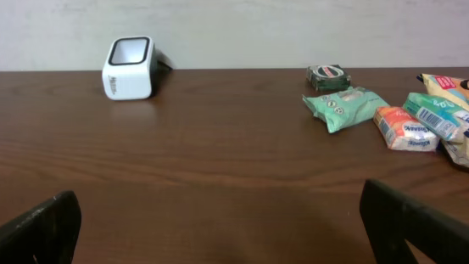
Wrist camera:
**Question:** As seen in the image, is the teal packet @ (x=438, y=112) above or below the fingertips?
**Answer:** above

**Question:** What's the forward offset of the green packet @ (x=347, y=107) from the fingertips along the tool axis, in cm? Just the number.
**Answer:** 29.1

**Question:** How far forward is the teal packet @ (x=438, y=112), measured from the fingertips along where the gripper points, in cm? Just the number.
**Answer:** 23.4

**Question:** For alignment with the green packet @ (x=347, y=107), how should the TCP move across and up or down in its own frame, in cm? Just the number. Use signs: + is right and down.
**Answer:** (+19.0, +9.0)

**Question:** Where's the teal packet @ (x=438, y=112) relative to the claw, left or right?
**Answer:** right

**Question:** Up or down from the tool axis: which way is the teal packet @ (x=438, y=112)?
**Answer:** down

